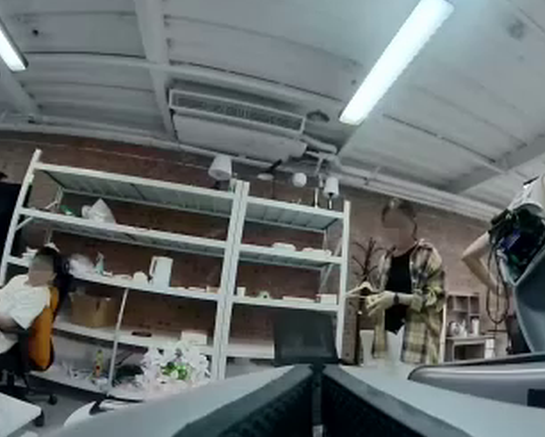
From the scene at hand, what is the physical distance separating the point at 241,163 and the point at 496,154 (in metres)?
3.168

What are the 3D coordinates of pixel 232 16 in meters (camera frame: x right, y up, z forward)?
(-0.342, 1.513, 1.800)

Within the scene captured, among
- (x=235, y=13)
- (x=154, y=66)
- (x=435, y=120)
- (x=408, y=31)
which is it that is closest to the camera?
(x=408, y=31)

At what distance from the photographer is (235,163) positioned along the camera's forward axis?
3.211m

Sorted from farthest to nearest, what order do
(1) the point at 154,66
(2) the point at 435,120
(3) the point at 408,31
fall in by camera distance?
(2) the point at 435,120, (1) the point at 154,66, (3) the point at 408,31

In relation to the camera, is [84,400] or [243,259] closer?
[84,400]

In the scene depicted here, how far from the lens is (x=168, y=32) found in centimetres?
198.4

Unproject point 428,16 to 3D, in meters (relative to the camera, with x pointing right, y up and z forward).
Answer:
(0.841, 1.184, 1.188)

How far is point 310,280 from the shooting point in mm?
2915

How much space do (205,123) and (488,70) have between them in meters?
2.645

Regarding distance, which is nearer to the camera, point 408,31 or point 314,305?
point 408,31

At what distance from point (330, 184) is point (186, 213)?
1.569 metres

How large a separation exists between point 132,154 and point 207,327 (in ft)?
7.025

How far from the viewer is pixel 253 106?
2.439 meters

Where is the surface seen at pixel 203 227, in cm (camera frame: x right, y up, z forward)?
(-74.4, -9.2, 291.7)

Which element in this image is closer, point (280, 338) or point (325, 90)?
point (280, 338)

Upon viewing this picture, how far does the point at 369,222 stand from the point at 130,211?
9.189ft

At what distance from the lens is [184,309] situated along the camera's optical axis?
2602 millimetres

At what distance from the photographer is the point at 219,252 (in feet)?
8.792

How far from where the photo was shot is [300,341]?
173.2cm

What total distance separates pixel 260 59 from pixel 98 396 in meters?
3.212

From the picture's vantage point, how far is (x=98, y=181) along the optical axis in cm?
237.4

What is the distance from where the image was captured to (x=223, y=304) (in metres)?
2.069
